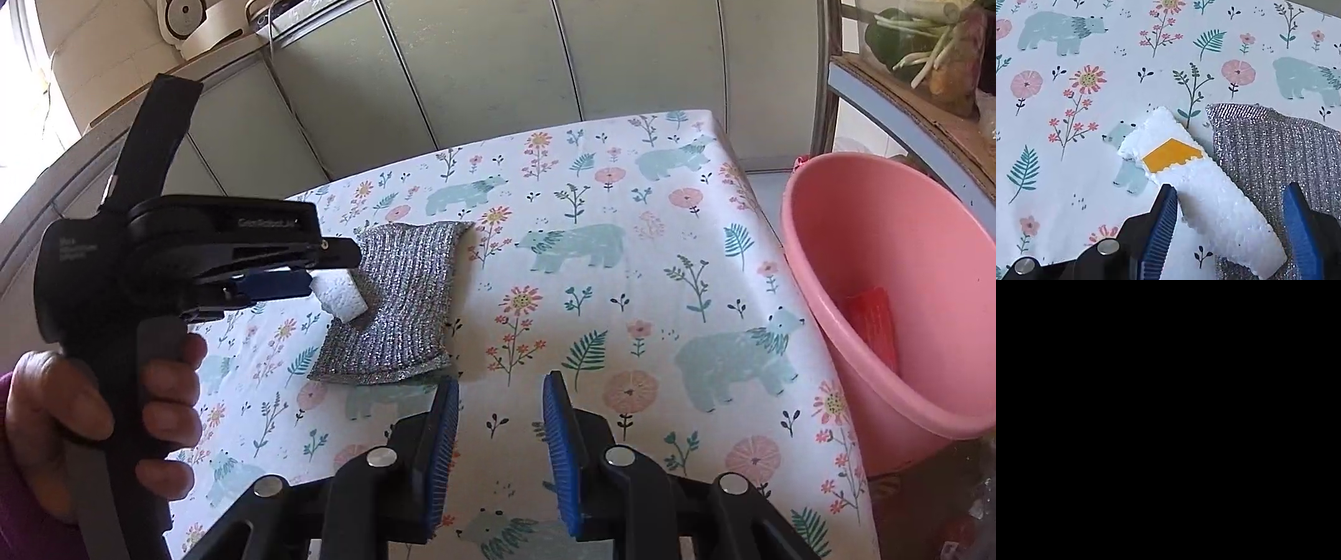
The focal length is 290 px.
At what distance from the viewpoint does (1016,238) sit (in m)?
0.132

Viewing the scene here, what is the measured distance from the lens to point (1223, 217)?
123 mm

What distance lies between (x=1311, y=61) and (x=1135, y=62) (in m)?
0.128

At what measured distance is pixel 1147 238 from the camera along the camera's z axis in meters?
0.088

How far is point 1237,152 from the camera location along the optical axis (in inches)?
6.00

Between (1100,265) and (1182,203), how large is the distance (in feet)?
0.199

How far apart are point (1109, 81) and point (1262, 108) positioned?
92mm

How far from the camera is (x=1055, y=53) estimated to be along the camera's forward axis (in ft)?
0.583

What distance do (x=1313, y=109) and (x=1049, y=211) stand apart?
17.2 centimetres

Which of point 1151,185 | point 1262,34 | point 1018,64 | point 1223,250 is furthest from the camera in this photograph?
point 1262,34

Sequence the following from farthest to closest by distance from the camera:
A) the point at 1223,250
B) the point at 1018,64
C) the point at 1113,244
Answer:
the point at 1018,64
the point at 1223,250
the point at 1113,244

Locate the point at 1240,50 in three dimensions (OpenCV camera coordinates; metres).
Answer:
(0.048, -0.062, 0.191)

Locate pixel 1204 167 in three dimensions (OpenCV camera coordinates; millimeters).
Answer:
(16, 13, 135)

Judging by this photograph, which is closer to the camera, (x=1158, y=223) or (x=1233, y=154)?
(x=1158, y=223)

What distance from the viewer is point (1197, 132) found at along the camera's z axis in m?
0.164

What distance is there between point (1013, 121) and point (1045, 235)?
0.067 metres

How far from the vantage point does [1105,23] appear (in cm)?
19.0

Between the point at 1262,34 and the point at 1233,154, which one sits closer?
the point at 1233,154

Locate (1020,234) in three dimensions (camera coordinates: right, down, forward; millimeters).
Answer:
(-78, 48, 133)

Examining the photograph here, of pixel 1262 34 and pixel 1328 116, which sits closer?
pixel 1328 116

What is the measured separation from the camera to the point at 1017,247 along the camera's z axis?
13.0cm

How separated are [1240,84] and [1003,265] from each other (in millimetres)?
175

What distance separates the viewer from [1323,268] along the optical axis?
67 mm
